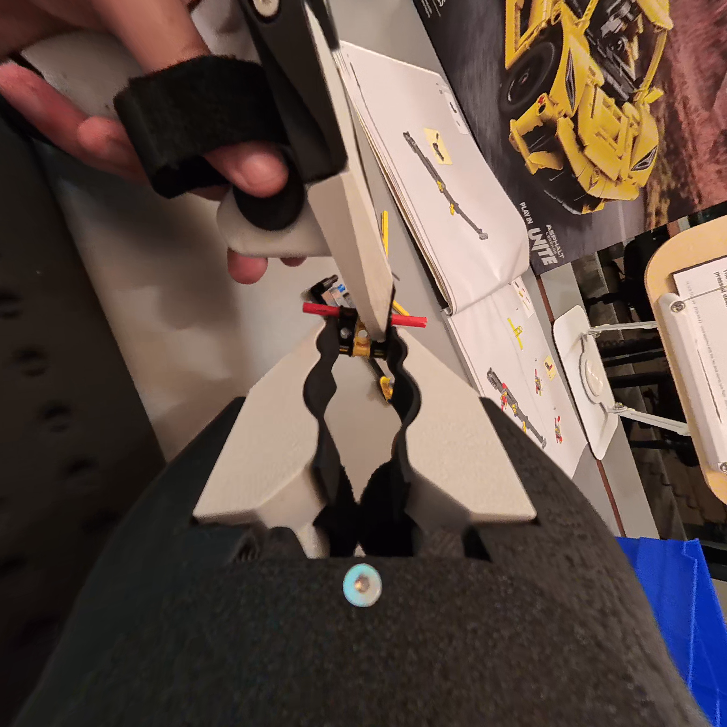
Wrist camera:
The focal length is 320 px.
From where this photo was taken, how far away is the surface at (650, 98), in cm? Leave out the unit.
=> 31.3
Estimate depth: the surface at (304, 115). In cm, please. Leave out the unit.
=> 8.8
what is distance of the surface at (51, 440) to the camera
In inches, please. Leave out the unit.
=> 4.5
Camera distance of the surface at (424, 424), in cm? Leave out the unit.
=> 8.4
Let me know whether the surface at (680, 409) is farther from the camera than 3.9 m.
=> No
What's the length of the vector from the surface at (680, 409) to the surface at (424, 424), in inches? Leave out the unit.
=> 106.2
